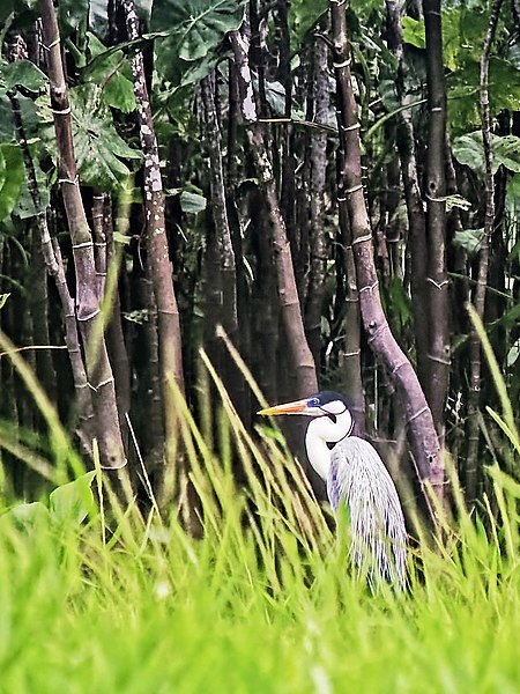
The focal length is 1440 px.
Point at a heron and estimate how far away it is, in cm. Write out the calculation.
Pixel: (355, 486)
Edges: (311, 396), (403, 585)
Size in pixels = √((403 - 311)² + (585 - 396)²) = 210 px
Actual size ≈ 59.0 cm
Distance from the camera = focal length × actual size / size in pixels = 1440 × 59.0 / 210 = 404.6 cm
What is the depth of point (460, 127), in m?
4.187
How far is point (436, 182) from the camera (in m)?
4.185
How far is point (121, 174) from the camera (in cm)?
408.3
